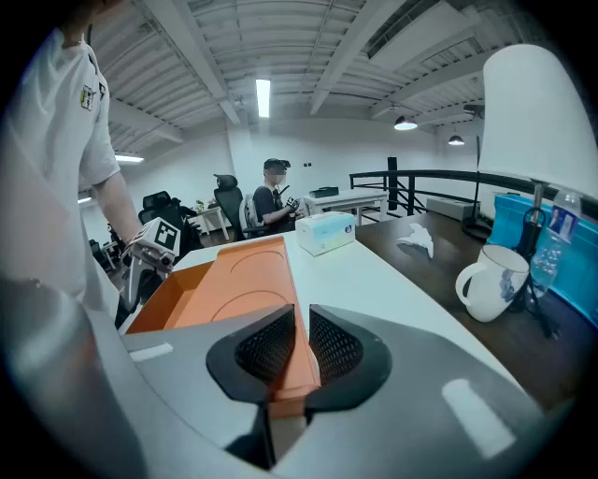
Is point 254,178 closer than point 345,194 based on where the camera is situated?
No

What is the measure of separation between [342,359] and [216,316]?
12.6cm

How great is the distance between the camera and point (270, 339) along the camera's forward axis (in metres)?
0.076

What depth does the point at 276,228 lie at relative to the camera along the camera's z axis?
4.020ft

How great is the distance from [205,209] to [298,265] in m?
4.074

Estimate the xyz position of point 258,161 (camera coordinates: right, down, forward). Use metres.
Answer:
(-1.131, -2.076, 3.480)

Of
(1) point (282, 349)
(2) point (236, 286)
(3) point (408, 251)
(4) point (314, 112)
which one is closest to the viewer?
(1) point (282, 349)

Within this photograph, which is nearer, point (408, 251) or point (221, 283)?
point (221, 283)

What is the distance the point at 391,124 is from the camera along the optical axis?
338.7 centimetres

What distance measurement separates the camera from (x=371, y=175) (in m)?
2.143

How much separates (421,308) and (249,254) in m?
0.286

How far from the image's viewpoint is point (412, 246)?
0.975 feet

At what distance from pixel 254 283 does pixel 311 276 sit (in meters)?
0.132

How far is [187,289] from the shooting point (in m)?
0.279

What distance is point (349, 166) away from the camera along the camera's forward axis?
12.249ft

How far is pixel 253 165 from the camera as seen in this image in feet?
11.303

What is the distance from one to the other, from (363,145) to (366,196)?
11.426 feet

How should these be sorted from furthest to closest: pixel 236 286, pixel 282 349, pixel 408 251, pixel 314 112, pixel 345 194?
pixel 314 112
pixel 345 194
pixel 408 251
pixel 236 286
pixel 282 349

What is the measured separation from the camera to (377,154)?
3662 mm

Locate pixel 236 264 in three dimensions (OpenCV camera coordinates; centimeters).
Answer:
(-9.5, 4.0, 20.1)

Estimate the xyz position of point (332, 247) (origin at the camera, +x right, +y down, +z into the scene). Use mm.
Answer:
(78, 23, 338)

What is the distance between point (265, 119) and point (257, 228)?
3774 millimetres
